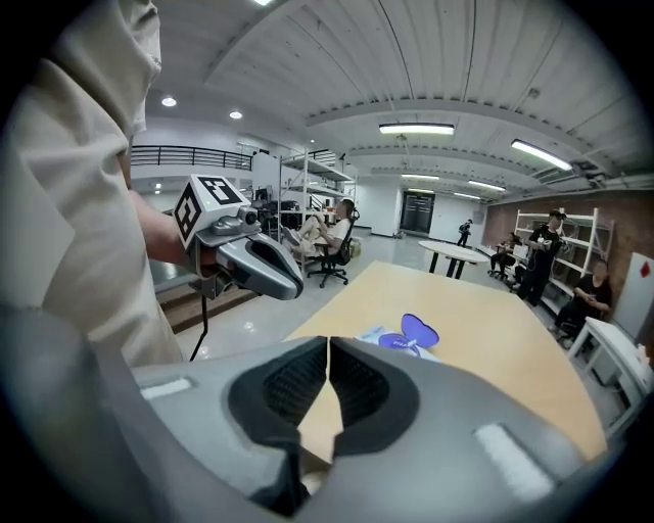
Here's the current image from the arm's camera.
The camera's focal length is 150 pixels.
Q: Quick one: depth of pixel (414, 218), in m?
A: Maybe 5.958 m.
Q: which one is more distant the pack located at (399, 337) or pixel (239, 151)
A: Pixel (239, 151), it's more distant.
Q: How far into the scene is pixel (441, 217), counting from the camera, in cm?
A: It's roughly 562.4 cm from the lens.
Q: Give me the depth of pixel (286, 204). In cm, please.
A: Looks like 548.8 cm.
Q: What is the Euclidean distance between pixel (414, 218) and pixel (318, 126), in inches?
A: That's roughly 204.9 in.
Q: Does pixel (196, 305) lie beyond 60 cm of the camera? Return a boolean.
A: true
